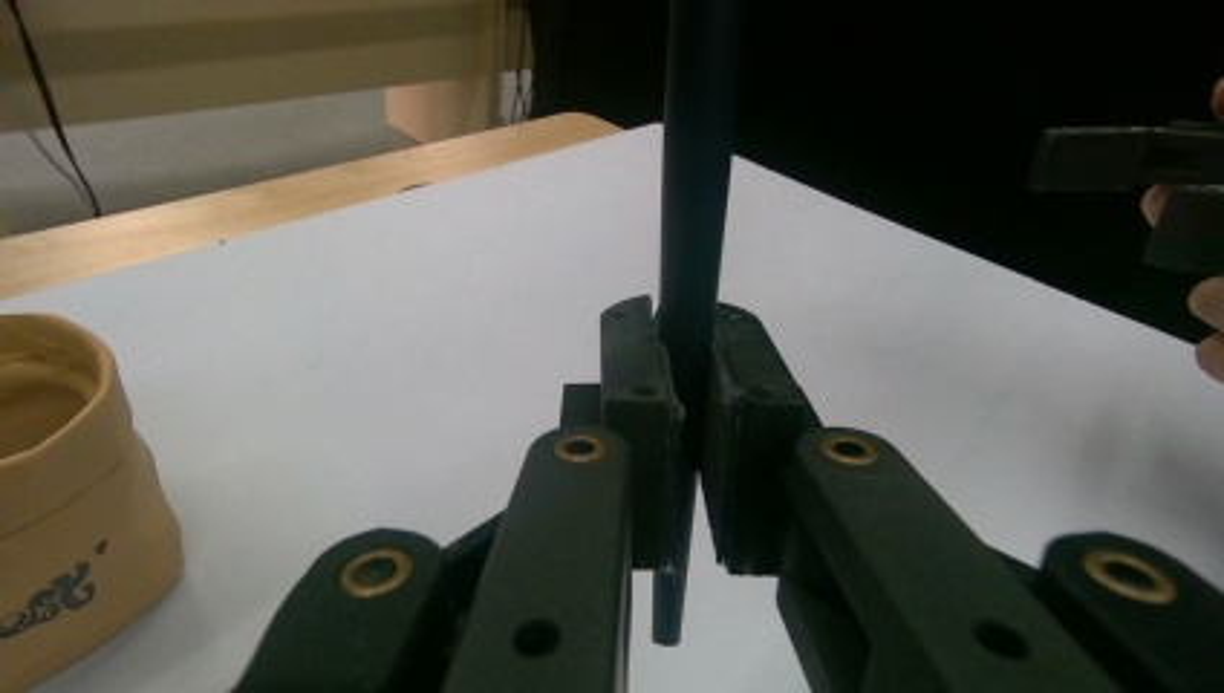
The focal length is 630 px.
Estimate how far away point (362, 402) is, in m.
0.27
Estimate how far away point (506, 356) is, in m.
0.30
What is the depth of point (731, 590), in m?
0.22
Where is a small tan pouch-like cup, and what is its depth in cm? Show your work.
Position in the image: (90, 541)
Edges: (90, 336), (90, 648)
Apparent size = 648 - 336 = 312 px
Real size ~ 8.5 cm
Distance from the camera = focal length * real size / apparent size = 630 * 8.5 / 312 = 17.2 cm
